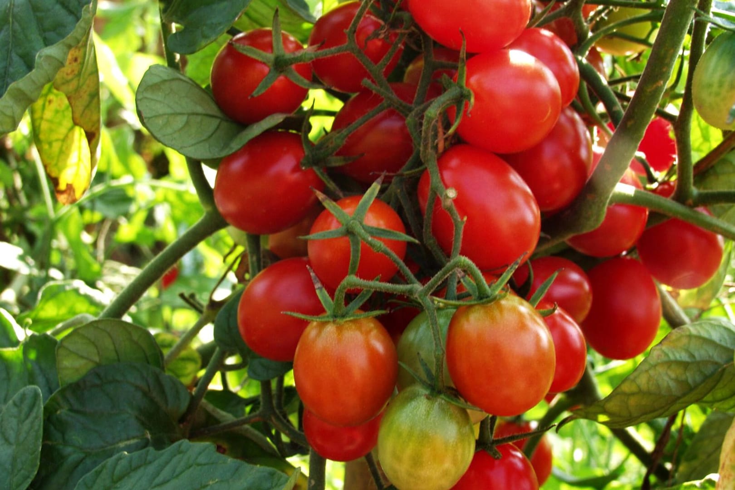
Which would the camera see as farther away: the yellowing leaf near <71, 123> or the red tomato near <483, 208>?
The yellowing leaf
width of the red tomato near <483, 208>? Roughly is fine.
3 centimetres
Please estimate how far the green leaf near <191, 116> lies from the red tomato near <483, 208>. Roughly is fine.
10 centimetres
